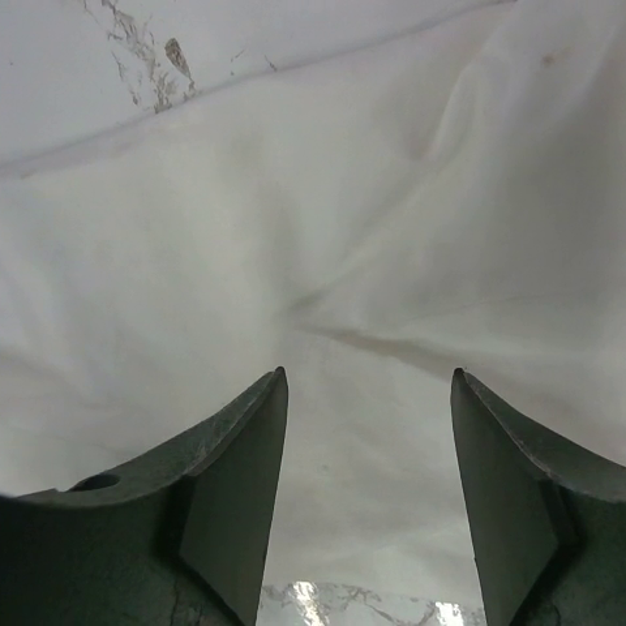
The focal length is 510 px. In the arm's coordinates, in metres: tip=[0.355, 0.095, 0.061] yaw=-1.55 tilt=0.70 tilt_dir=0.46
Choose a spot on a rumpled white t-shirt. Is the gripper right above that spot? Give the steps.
Rumpled white t-shirt: at (390, 222)
Spot straight below the gripper: (412, 340)
Gap right in the image ≈ -0.008 m
Gap up in the image ≈ 0.043 m
Image right, in the arm's axes = (cos(yaw), sin(yaw)) = (cos(-1.55), sin(-1.55)) = (0.021, -1.000)
Image up, in the arm's axes = (-sin(yaw), cos(yaw)) = (1.000, 0.021)
Move = gap right × image right + gap up × image up = -0.008 × (0.021, -1.000) + 0.043 × (1.000, 0.021) = (0.043, 0.009) m
Goal = tip + move = (0.355, 0.095) + (0.043, 0.009) = (0.398, 0.104) m
Length of the move = √(0.043² + 0.009²) = 0.044 m
Lined up (within 0.02 m)? 0.044 ≥ 0.02, so no
